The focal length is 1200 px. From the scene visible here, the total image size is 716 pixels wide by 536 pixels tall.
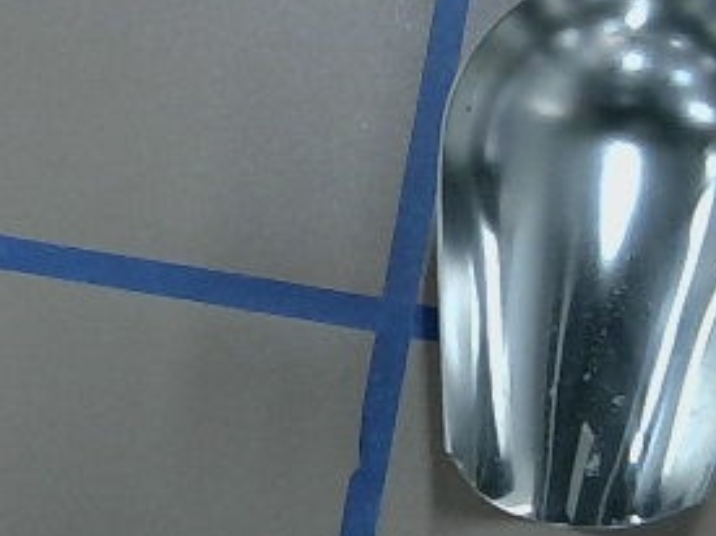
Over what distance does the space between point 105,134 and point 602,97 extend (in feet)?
0.469

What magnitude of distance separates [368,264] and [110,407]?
8.3 centimetres

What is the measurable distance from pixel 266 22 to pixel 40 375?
0.404ft

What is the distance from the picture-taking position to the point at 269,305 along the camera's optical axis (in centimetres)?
34.1

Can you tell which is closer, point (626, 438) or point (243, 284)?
point (626, 438)

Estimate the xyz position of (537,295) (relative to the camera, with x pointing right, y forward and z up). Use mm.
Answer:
(47, 316, -7)

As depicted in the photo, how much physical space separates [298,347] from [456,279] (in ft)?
0.164

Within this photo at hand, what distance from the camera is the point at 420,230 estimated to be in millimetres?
345

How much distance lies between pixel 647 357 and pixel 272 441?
0.340 ft

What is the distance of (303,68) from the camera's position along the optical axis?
0.356m

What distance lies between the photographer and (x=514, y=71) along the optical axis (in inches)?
12.37

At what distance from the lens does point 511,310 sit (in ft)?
1.041

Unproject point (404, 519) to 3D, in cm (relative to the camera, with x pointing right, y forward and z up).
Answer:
(1.3, 32.7, -6.9)

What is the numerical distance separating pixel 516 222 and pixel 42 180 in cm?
13.8

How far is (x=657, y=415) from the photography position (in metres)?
0.312

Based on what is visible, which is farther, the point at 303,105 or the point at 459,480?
the point at 303,105

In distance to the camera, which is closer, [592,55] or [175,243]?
[592,55]

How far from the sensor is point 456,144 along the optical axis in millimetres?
318

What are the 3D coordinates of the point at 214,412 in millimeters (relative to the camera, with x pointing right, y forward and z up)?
(-40, 334, -40)

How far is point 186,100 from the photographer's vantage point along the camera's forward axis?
0.355 meters

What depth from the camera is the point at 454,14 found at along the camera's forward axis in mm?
360
